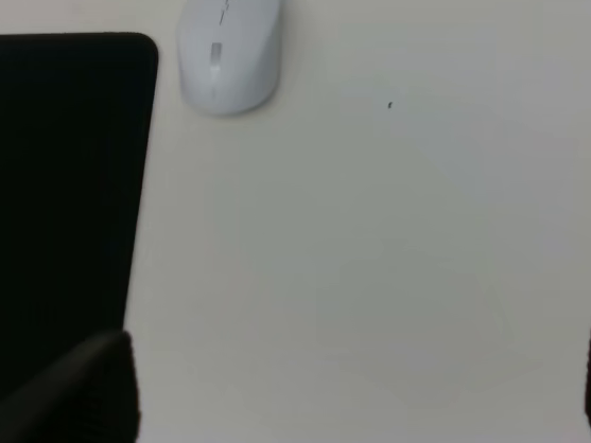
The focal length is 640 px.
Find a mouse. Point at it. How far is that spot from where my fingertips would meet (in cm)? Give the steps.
Where the fingertips would meet: pixel (362, 356), depth ≈ 12.0 cm
Mouse: pixel (229, 23), depth ≈ 37.3 cm
Forward = object depth − fingertip depth = 37.3 − 12.0 = 25.3 cm
Right of the fingertips ≈ -6.7 cm
Down from the fingertips ≈ -12.9 cm
Straight-line distance = √(forward² + right² + down²) = √(25.3² + (-6.7)² + (-12.9)²) = 29.2 cm
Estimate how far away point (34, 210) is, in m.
0.344
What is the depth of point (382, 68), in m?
0.361
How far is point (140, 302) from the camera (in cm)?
32.7
